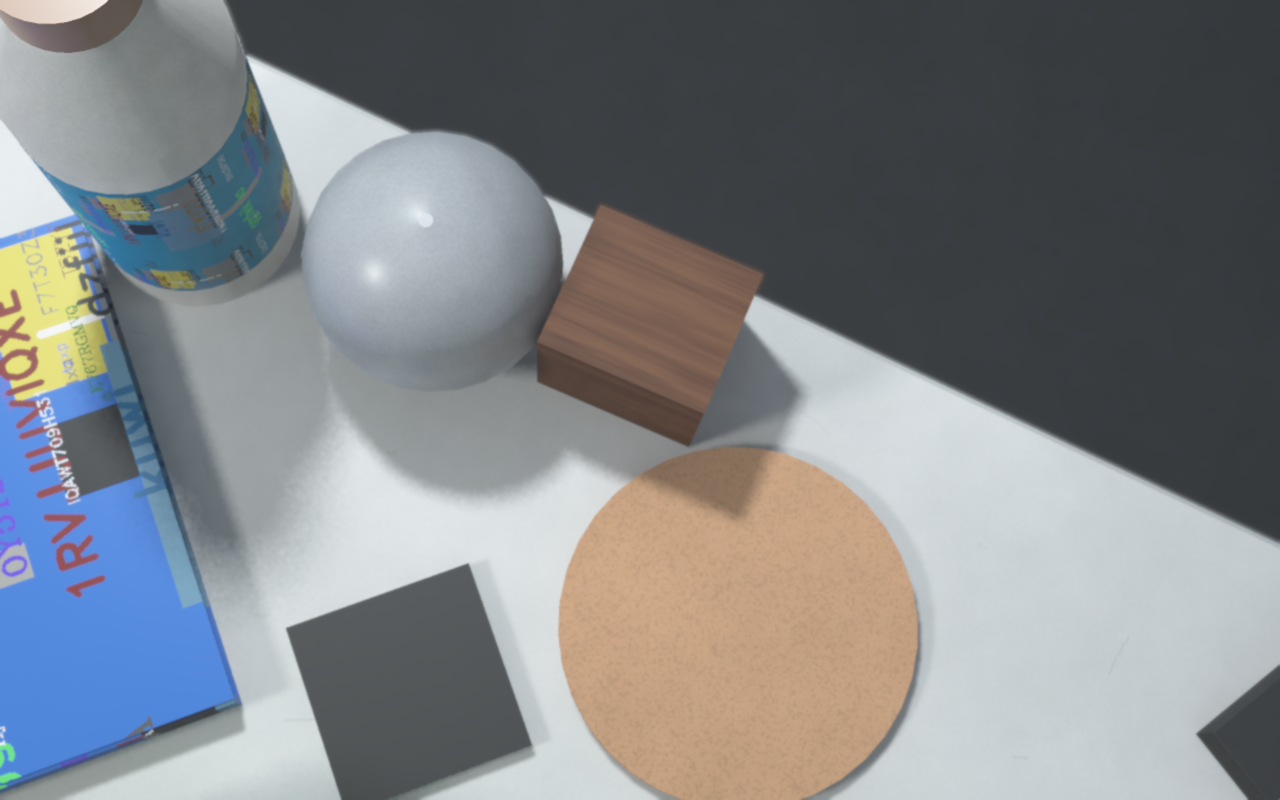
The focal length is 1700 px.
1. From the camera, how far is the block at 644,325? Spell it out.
seventeen inches
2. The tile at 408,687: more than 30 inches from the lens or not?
nope
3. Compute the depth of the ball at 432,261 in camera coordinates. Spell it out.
sixteen inches
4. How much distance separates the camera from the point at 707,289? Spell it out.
seventeen inches
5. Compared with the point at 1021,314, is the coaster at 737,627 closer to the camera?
yep
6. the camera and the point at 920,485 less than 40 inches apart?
yep
